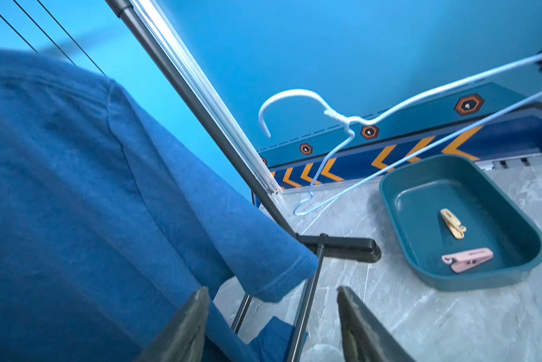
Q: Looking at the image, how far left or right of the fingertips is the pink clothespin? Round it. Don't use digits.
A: right by thirty centimetres
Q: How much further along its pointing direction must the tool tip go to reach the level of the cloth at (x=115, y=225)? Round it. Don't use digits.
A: seven centimetres
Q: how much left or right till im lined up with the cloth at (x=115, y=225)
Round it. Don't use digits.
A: left by twelve centimetres
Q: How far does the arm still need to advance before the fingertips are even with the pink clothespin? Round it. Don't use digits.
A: eighteen centimetres
